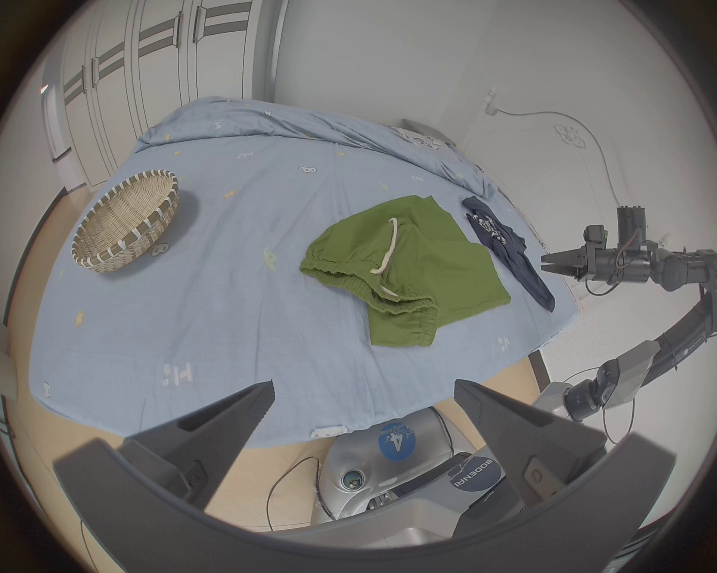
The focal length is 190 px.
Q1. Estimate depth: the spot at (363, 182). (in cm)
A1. around 54.1 centimetres

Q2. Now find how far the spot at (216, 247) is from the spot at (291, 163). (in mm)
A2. around 370 millimetres

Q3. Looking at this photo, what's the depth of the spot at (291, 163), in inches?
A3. around 20.0 inches

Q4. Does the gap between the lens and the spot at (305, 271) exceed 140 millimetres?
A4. yes

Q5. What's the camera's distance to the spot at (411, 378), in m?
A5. around 0.279 metres

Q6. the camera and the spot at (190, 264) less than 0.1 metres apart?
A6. no

